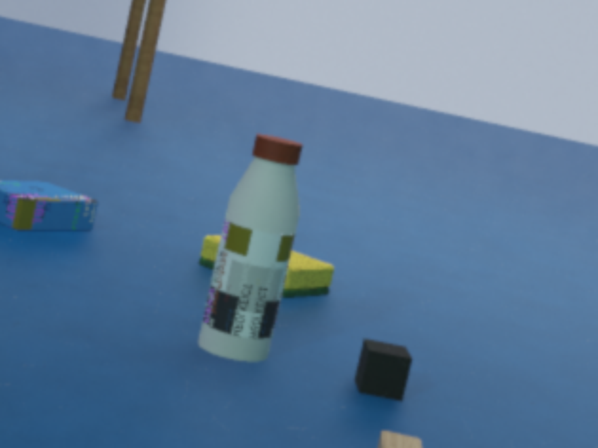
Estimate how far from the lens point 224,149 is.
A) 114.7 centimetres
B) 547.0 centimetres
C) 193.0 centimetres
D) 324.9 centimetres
C

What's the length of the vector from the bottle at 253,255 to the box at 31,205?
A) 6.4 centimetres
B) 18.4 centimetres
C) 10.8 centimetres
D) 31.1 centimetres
D

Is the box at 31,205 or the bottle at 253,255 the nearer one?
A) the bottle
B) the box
A

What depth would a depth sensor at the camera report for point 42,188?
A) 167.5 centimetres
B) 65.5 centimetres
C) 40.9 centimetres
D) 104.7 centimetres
D

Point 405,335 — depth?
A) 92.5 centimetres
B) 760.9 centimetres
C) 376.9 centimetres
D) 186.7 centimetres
A

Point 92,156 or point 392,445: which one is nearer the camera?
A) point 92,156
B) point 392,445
B

